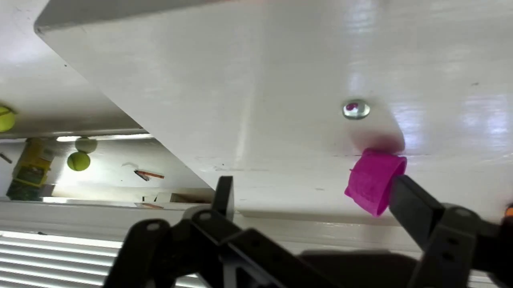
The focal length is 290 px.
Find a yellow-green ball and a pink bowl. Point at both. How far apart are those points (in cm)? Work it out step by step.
Yellow-green ball: at (78, 161), depth ≈ 87.7 cm
Pink bowl: at (369, 181), depth ≈ 24.9 cm
Difference in the image plane ≈ 62.9 cm
Depth difference = 87.7 - 24.9 = 62.8 cm
Straight-line distance = √(difference in the image plane² + depth difference²) = √(62.9² + 62.8²) = 88.9 cm
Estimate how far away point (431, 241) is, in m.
0.091
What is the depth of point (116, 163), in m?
0.948
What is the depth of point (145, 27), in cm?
16.7
